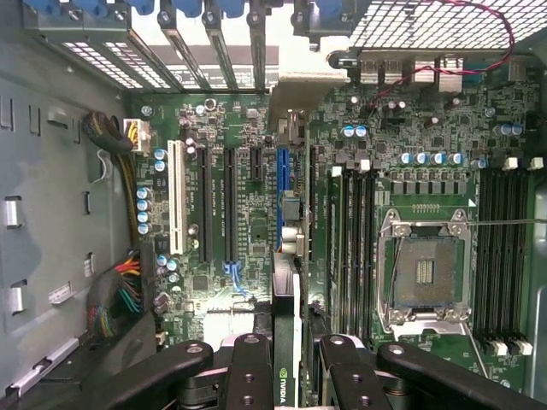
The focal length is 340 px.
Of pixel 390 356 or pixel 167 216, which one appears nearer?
pixel 390 356

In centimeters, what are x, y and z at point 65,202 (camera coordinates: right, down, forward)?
(-11.5, -0.3, 18.5)

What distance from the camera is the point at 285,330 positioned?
12.5cm

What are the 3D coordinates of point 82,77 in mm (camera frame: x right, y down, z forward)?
(-114, -79, 199)

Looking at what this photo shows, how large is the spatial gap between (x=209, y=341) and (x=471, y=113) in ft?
0.91

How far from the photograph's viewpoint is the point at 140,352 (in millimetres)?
223

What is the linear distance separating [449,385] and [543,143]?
0.26 meters

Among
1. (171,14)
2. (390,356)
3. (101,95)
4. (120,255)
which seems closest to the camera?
(390,356)

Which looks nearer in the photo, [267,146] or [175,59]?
[175,59]

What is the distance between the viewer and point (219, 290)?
27.1 cm

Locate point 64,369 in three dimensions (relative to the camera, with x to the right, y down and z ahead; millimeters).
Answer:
(-104, 80, 166)

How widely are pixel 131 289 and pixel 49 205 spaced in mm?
89

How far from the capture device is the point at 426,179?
26.8 cm

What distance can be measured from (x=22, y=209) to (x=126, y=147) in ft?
0.26

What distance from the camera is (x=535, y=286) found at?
273mm

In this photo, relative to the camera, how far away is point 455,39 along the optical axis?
0.21m

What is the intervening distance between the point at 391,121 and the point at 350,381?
0.708 ft

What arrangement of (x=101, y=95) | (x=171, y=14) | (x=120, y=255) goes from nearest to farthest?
(x=171, y=14), (x=101, y=95), (x=120, y=255)

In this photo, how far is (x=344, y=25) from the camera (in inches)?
6.03

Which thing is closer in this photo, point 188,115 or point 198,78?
point 198,78

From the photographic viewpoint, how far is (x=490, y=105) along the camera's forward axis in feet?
0.87

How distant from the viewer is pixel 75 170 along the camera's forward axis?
0.642ft

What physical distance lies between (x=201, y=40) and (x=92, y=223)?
0.13 meters
